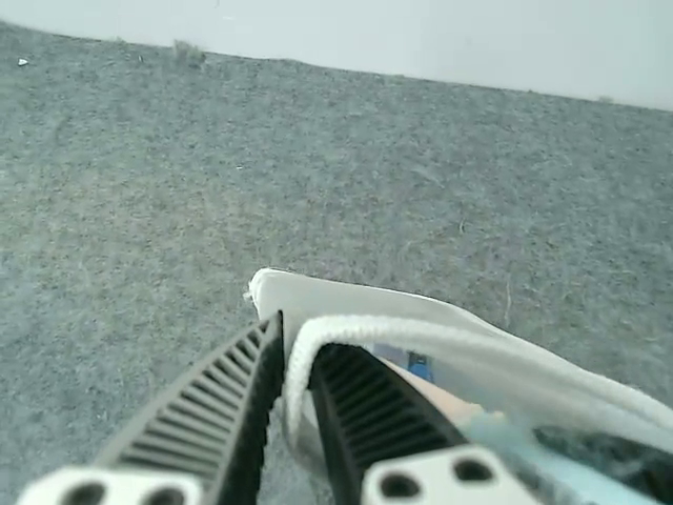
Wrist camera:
Operator: The point at <616, 106> is how far from the camera? Reply in plain English.
Robot: In this image, the depth of the point at <616, 106> is roughly 39.3 centimetres.
Operator: The point at <392, 245> is how far from the camera? Reply in plain English.
Robot: In this image, the depth of the point at <392, 245> is roughly 32.3 centimetres.
Operator: The point at <639, 143> is how far from the camera? Reply in plain English.
Robot: In this image, the depth of the point at <639, 143> is roughly 37.2 centimetres.
Operator: The point at <122, 138> is how far from the camera? Reply in plain English.
Robot: In this image, the depth of the point at <122, 138> is roughly 37.2 centimetres.
Operator: The point at <148, 486> is how far from the camera? Reply in plain English.
Robot: In this image, the depth of the point at <148, 486> is roughly 7.0 centimetres.
Operator: The point at <236, 129> is how far from the camera? Reply in plain English.
Robot: In this image, the depth of the point at <236, 129> is roughly 37.7 centimetres.
